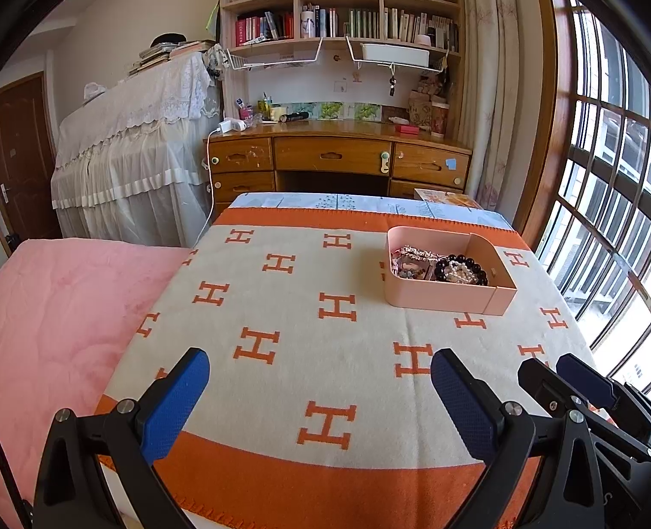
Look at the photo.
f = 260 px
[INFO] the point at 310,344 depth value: 28.1 centimetres
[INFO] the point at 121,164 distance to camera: 102.5 centimetres
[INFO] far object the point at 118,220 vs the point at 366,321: the point at 118,220
